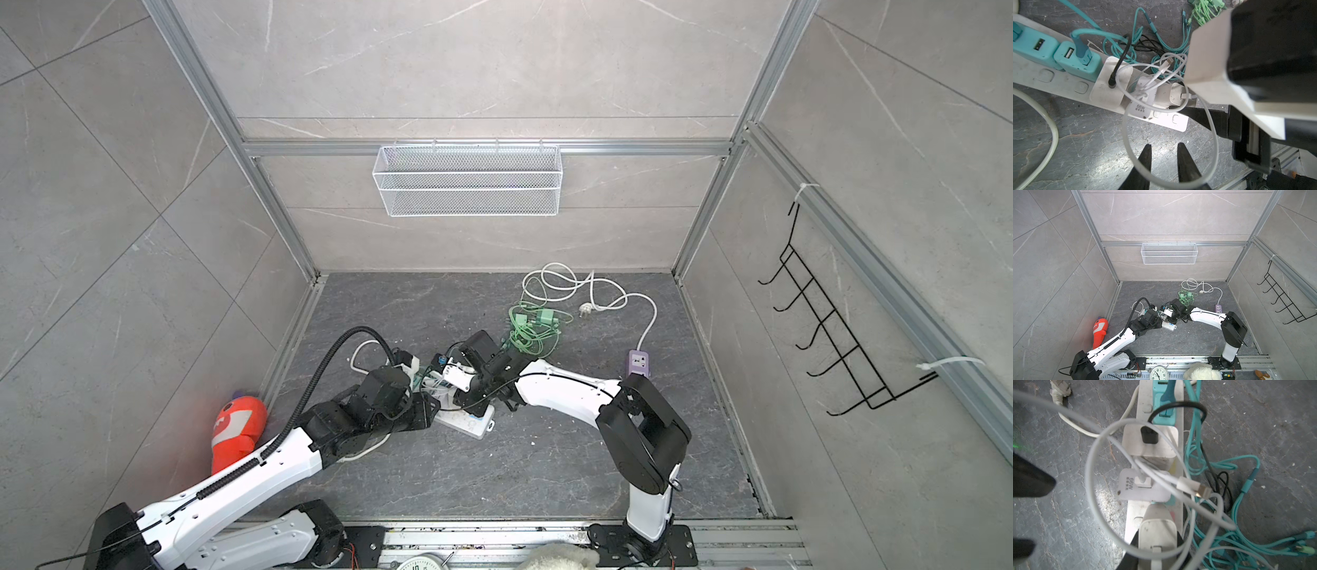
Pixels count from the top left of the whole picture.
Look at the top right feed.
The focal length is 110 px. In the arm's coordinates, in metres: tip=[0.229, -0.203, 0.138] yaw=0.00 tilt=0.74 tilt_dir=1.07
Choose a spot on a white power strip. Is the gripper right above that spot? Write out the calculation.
White power strip: pixel (1062, 84)
Where the gripper would land: (1137, 128)
Gap right in the image ~ -0.112 m
Gap up in the image ~ 0.067 m
Image right, in the arm's axes = (cos(yaw), sin(yaw)) = (cos(0.00), sin(0.00)) = (1.000, 0.000)
Image up, in the arm's axes = (-sin(yaw), cos(yaw)) = (0.000, 1.000)
Move = gap right * image right + gap up * image up = -0.112 * (1.000, 0.000) + 0.067 * (0.000, 1.000) = (-0.112, 0.067) m
Target = tip + move = (0.229, -0.203) + (-0.112, 0.067) = (0.117, -0.136) m
Distance to move = sqrt((-0.112)**2 + 0.067**2) = 0.131 m
Lined up (within 0.02 m)? 0.131 >= 0.02, so no
